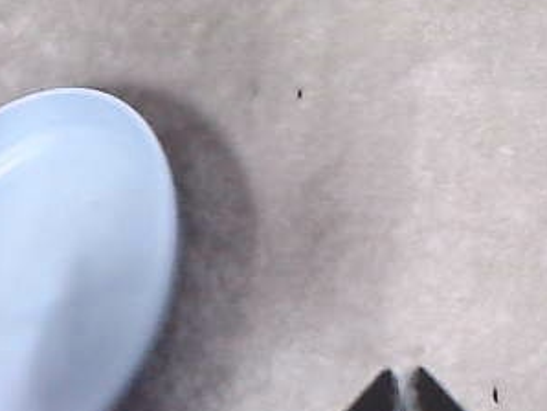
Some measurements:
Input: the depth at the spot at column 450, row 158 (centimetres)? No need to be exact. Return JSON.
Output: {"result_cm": 35}
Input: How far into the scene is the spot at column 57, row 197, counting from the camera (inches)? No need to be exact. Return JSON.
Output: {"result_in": 18}
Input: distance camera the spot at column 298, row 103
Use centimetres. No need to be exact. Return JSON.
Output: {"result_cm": 39}
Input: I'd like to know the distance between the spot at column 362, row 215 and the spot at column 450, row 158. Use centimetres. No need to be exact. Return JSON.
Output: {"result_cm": 5}
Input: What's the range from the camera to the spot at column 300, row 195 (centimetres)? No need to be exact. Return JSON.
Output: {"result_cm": 38}
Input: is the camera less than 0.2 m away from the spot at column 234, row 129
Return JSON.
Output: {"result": false}
